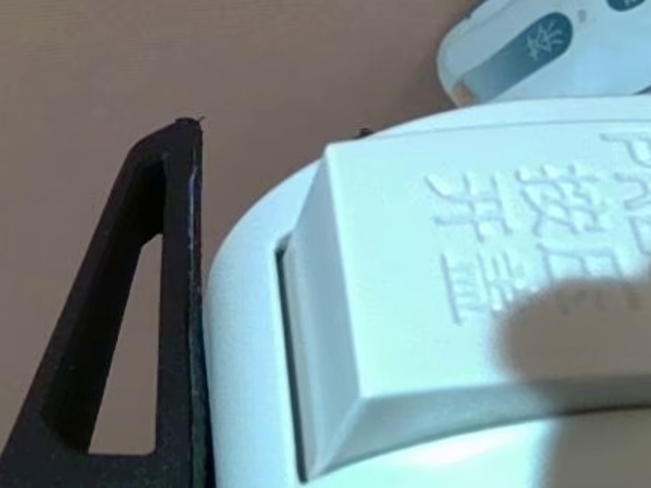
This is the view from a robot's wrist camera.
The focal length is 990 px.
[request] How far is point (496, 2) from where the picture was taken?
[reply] About 36.5cm.
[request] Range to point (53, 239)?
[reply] About 37.1cm.
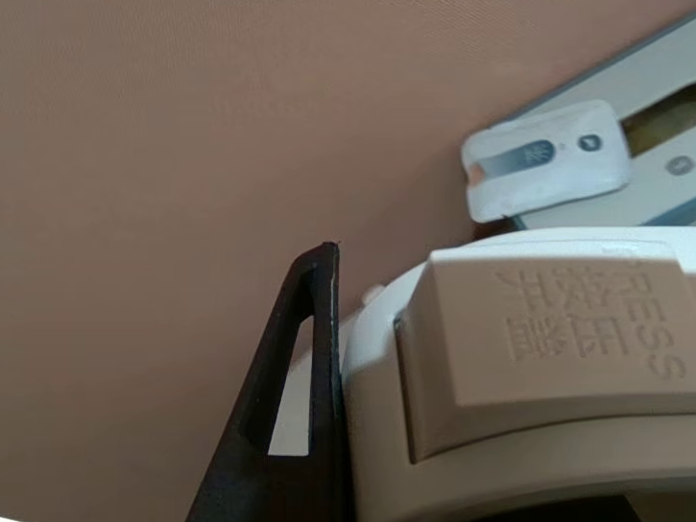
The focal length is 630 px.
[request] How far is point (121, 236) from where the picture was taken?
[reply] About 37.0cm.
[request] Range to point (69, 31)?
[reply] About 28.0cm.
